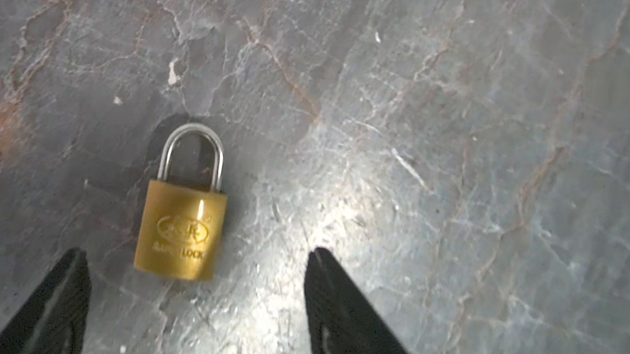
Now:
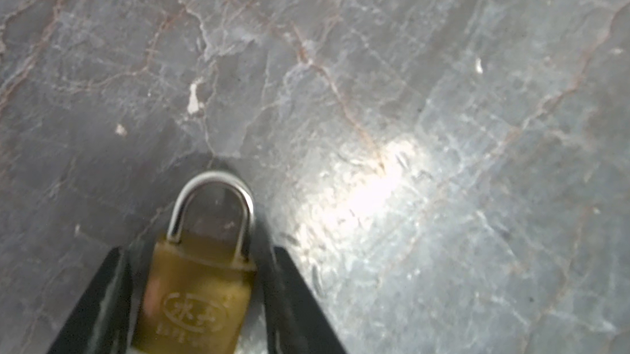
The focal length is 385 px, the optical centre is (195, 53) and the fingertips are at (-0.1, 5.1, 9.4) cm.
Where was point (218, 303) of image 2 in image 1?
[200, 221]
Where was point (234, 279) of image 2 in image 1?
[211, 203]
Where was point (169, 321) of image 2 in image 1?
[163, 239]
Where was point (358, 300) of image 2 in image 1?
[308, 223]
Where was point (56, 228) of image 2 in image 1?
[69, 182]
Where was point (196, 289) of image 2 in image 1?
[182, 212]
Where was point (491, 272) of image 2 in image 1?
[406, 192]
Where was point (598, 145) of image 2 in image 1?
[468, 89]
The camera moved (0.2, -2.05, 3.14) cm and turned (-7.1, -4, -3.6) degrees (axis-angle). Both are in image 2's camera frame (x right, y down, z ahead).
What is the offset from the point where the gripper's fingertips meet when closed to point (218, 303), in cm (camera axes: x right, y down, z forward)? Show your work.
In image 1: (200, 221)
Lens distortion: small
Corrected for the turn = (200, 221) rotated by (7.1, 4, 3.6) degrees = (217, 168)
Disparity in y = 168 − 303 = -135 px
Pixels from centre = 168 − 53 = 115 px
Depth = (focal length × move down − pixels from centre × move ahead) ÷ disparity = (385 × (-2.05) − 115 × 3.14) ÷ (-135) = (-789.25 − 361.1) ÷ (-135) = -1150.35 ÷ (-135) = 8.5 cm
Right of the camera ≈ 0.5 cm
Down from the camera ≈ 5.2 cm
Offset = (right, down, depth) − fingertips = (0.5, 5.2, 8.5) − (-0.1, 5.1, 9.4) = (0.6, 0.1, -0.9) cm
If I closed now, would that point be between the fingertips? yes
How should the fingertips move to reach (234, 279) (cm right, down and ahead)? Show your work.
In image 1: (211, 203)
Lens distortion: small
Corrected for the turn = (211, 203) rotated by (7.1, 4, 3.6) degrees = (229, 152)
Disparity in y = 152 − 279 = -127 px
Pixels from centre = 152 − 53 = 99 px
Depth = (focal length × move down − pixels from centre × move ahead) ÷ disparity = (385 × (-2.05) − 99 × 3.14) ÷ (-127) = (-789.25 − 310.86) ÷ (-127) = -1100.11 ÷ (-127) = 8.7 cm
Right of the camera ≈ 0.9 cm
Down from the camera ≈ 4.8 cm
Offset = (right, down, depth) − fingertips = (0.9, 4.8, 8.7) − (-0.1, 5.1, 9.4) = (1.0, -0.3, -0.7) cm
If I closed now, would that point be between the fingertips? yes
